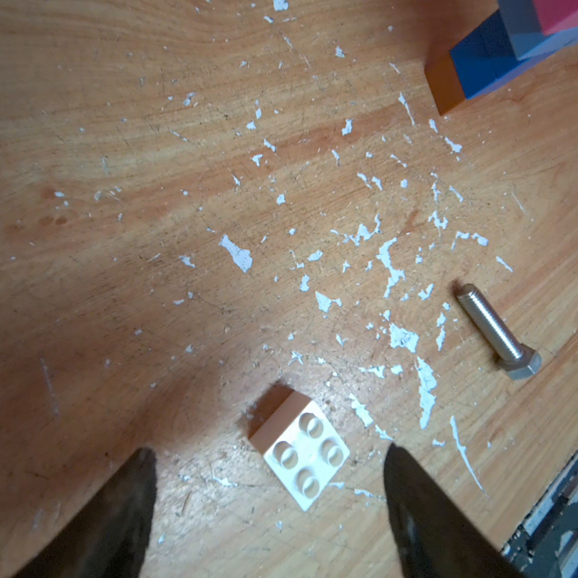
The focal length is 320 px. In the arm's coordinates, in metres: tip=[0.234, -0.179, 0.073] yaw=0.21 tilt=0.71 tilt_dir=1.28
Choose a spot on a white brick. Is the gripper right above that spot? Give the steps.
White brick: pixel (303, 455)
Where the gripper would land: (217, 414)
Error right in the picture ≈ 0.034 m
Error up in the picture ≈ -0.015 m
Picture right, in the arm's axes = (cos(yaw), sin(yaw)) = (cos(0.21), sin(0.21)) = (0.978, 0.208)
Picture up, in the arm's axes = (-sin(yaw), cos(yaw)) = (-0.208, 0.978)
Move = error right × picture right + error up × picture up = 0.034 × (0.978, 0.208) + (-0.015) × (-0.208, 0.978) = (0.036, -0.008) m
New position = tip + move = (0.234, -0.179) + (0.036, -0.008) = (0.270, -0.187) m
Distance to move = √(0.036² + (-0.008)²) = 0.037 m
Lined up (within 0.02 m)? 0.037 ≥ 0.02, so no
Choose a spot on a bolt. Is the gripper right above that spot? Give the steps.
Bolt: pixel (496, 330)
Where the gripper would land: (217, 414)
Error right in the picture ≈ 0.177 m
Error up in the picture ≈ 0.035 m
Picture right, in the arm's axes = (cos(yaw), sin(yaw)) = (cos(0.21), sin(0.21)) = (0.978, 0.208)
Picture up, in the arm's axes = (-sin(yaw), cos(yaw)) = (-0.208, 0.978)
Move = error right × picture right + error up × picture up = 0.177 × (0.978, 0.208) + 0.035 × (-0.208, 0.978) = (0.166, 0.071) m
New position = tip + move = (0.234, -0.179) + (0.166, 0.071) = (0.400, -0.108) m
Distance to move = √(0.166² + 0.071²) = 0.181 m
Lined up (within 0.02 m)? 0.181 ≥ 0.02, so no
